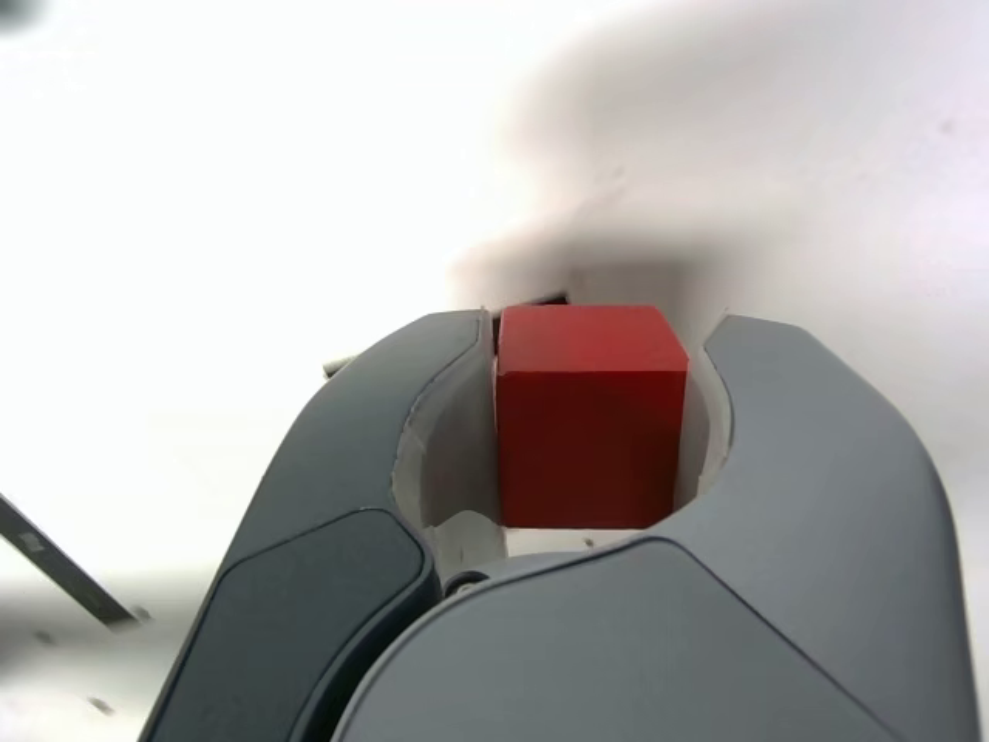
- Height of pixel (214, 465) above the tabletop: 0 millimetres
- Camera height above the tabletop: 196 millimetres
